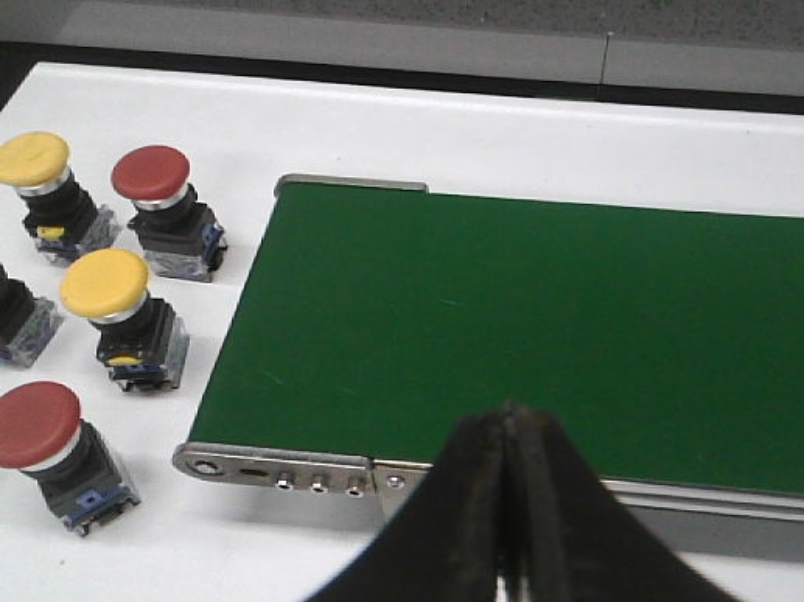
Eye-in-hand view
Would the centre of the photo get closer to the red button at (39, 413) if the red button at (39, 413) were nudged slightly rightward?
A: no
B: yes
B: yes
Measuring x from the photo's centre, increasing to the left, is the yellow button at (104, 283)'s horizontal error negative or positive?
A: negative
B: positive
B: positive
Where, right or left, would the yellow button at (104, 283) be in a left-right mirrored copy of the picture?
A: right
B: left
A: right
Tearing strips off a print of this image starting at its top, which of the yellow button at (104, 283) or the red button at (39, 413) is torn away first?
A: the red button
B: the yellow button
B: the yellow button
